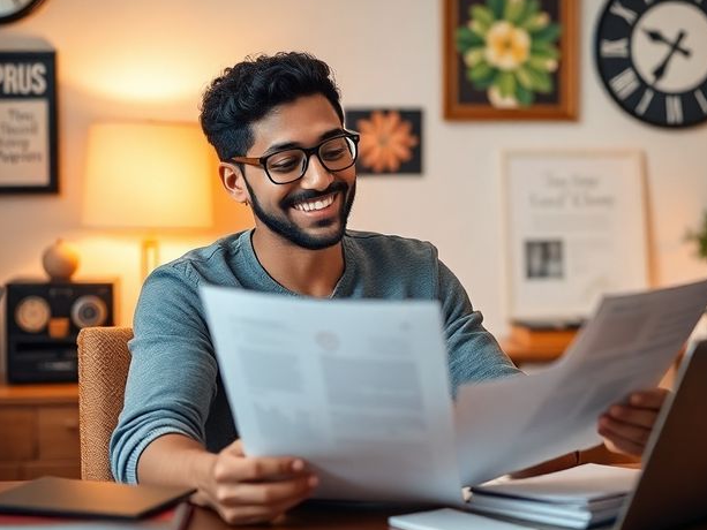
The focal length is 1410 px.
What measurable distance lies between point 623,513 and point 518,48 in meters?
3.00

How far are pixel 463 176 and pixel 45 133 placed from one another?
1249 millimetres

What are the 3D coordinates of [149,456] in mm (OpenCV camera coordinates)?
(-254, 239, 1776)

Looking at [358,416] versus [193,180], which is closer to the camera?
[358,416]

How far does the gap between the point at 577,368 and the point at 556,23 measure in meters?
2.99

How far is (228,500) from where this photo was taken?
5.10ft

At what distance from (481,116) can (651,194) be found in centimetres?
59

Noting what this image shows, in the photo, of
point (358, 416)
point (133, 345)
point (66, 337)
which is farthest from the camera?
point (66, 337)

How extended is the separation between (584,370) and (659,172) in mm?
2999

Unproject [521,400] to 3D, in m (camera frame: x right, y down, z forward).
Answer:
(0.17, 0.14, 1.46)

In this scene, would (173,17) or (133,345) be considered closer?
(133,345)

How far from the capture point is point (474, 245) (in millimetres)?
4331

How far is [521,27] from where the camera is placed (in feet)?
14.0

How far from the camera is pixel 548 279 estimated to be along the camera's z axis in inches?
171

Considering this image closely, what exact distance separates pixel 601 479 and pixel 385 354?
1.43 feet

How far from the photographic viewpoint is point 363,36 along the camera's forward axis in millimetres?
4254

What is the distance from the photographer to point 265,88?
7.16 feet

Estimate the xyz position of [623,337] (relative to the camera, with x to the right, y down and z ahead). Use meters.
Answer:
(0.28, 0.08, 1.46)

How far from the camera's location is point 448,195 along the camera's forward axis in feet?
14.2

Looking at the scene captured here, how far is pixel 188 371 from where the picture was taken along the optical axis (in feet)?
6.40

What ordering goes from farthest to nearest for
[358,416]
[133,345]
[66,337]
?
[66,337] > [133,345] > [358,416]

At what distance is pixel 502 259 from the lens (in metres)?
4.33

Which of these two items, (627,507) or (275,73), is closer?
(627,507)
